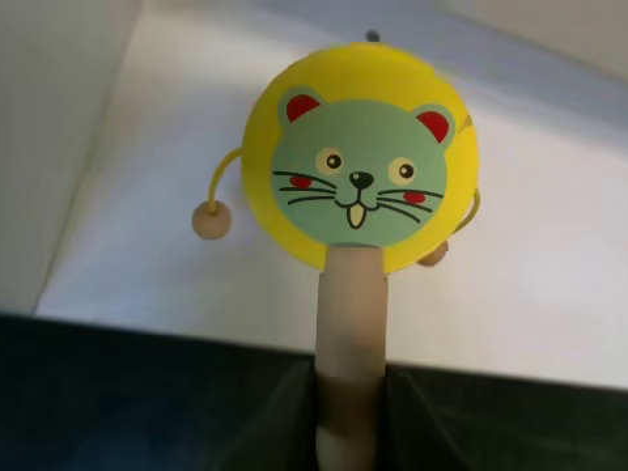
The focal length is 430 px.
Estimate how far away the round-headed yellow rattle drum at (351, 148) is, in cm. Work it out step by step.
True size ≈ 4.6 cm
Endpoints: (319, 268), (380, 45)
Apparent size = √((380 − 319)² + (268 − 45)²) = 231 px
Depth = focal length × true size ÷ apparent size = 430 × 4.6 ÷ 231 = 8.6 cm
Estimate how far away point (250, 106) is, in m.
0.198
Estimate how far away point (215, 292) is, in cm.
16.9
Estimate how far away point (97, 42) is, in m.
0.164
